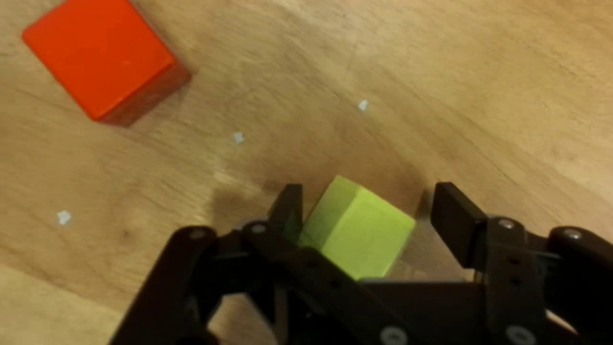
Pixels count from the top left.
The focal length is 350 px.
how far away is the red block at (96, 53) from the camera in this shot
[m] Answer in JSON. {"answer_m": 0.132}
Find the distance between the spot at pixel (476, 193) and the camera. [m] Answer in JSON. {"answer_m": 0.181}
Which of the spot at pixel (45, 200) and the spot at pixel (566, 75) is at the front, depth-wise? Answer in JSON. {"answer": "spot at pixel (45, 200)"}
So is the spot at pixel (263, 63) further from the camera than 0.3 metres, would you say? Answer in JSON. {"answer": false}
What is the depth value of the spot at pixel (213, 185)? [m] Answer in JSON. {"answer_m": 0.166}
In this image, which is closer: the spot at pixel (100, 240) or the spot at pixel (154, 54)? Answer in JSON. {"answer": "spot at pixel (154, 54)"}
